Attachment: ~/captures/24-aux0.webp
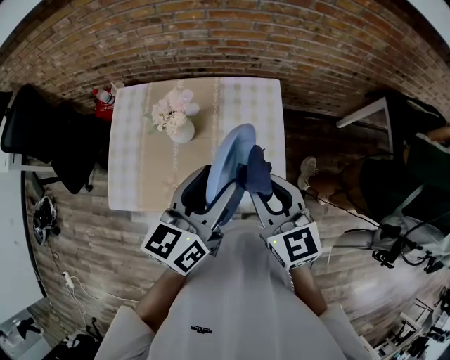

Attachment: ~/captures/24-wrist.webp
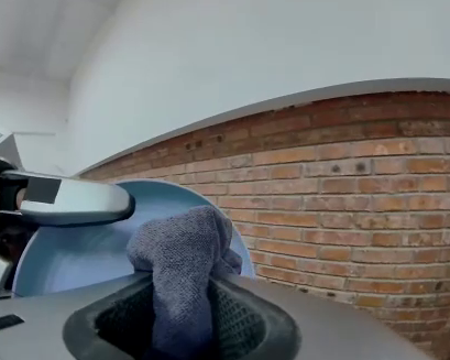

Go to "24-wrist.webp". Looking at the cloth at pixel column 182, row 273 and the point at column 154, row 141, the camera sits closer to the cloth at pixel column 182, row 273.
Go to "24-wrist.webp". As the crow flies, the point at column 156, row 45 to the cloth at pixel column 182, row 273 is 122.5 centimetres.
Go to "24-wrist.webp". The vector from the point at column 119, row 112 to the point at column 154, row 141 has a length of 49.4 centimetres.
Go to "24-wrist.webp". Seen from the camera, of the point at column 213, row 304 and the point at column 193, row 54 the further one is the point at column 193, row 54.
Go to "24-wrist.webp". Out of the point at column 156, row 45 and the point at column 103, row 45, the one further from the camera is the point at column 103, row 45.
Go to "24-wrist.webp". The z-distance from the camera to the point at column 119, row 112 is 107.8 centimetres.
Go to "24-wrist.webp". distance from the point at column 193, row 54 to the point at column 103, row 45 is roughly 161.1 centimetres
